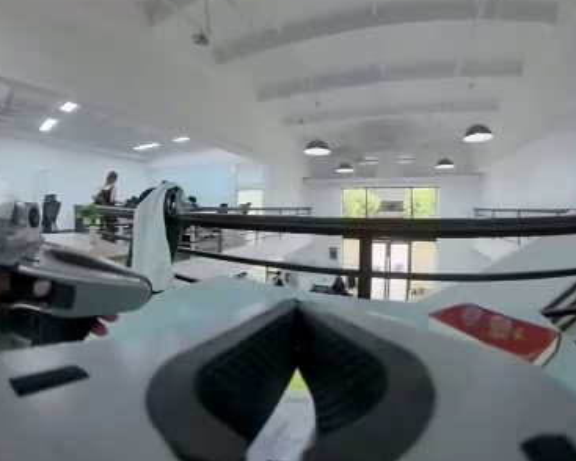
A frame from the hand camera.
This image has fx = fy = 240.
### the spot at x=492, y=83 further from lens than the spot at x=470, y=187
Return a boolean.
false

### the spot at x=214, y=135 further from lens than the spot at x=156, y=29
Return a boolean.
true

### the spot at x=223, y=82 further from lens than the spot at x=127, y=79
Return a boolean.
true

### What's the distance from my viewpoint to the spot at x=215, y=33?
8.6 feet

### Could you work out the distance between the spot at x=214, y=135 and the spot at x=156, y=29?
6.3 feet

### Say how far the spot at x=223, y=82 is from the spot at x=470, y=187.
17.8 feet

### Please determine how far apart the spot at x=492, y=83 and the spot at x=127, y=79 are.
18.8 feet

